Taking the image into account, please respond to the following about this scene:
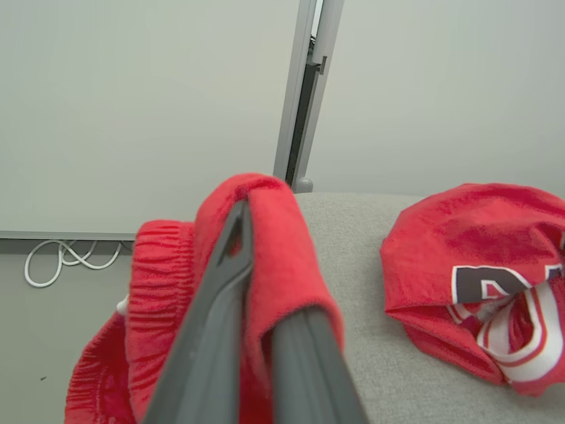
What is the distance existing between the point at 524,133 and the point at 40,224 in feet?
3.63

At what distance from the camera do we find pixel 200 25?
58.8 centimetres

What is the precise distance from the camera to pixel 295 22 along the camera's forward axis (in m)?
0.62

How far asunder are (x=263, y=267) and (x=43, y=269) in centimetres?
87.6

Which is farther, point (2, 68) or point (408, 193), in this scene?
point (408, 193)

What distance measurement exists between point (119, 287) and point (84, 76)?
438 millimetres

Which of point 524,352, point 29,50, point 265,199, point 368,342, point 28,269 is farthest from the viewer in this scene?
point 28,269

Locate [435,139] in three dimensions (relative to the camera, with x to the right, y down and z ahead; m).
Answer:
(0.337, -0.162, 0.793)

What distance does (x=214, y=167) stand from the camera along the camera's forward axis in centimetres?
73.9

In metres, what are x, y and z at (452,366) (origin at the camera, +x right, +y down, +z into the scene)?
(0.125, 0.114, 0.271)

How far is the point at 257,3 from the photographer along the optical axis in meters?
0.59

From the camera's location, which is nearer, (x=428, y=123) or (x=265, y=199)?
(x=265, y=199)

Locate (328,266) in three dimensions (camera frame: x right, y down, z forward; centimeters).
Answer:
(4.6, 5.5, 36.6)

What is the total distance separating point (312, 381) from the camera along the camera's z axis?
0.184ft

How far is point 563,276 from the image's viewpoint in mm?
247

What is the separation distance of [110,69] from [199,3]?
197mm

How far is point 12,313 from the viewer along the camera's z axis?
2.136 ft

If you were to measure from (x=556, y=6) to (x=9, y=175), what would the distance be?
1.13m

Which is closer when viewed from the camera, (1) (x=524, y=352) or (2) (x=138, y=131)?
(1) (x=524, y=352)

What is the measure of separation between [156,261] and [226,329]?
0.05 metres

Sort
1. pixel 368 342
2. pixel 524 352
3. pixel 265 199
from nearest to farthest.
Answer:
pixel 265 199
pixel 524 352
pixel 368 342

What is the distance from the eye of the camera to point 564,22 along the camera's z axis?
2.268 ft

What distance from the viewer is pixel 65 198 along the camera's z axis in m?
0.71
